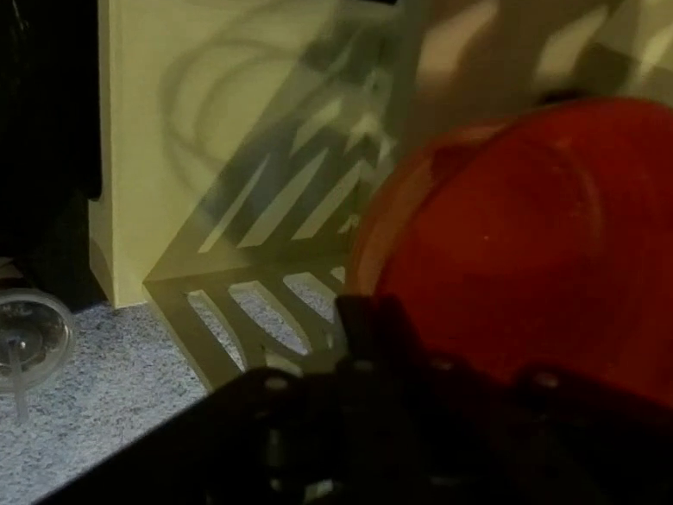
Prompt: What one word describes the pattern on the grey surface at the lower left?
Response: Speckled

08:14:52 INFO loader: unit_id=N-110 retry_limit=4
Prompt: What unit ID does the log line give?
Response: The log line gives the unit ID as N-110.

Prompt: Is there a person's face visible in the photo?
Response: No, there isn't.

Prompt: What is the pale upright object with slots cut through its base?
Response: A bookend or slotted stand

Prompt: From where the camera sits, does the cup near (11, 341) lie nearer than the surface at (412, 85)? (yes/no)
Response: No.

